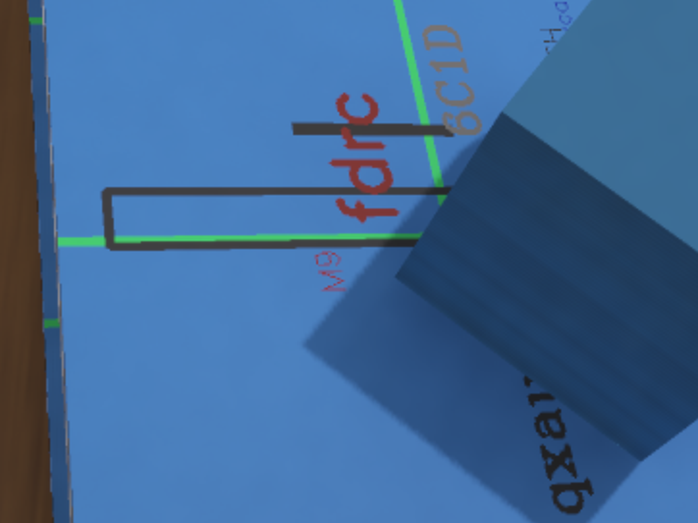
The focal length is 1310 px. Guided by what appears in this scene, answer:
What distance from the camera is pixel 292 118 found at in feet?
0.566

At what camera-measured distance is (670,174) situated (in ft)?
0.445

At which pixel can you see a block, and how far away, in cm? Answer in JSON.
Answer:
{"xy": [664, 197], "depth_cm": 13.4}

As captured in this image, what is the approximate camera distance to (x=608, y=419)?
0.160 meters

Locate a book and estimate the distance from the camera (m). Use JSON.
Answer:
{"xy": [376, 423], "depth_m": 0.155}

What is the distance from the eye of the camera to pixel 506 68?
0.612ft

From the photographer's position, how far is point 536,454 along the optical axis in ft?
0.521
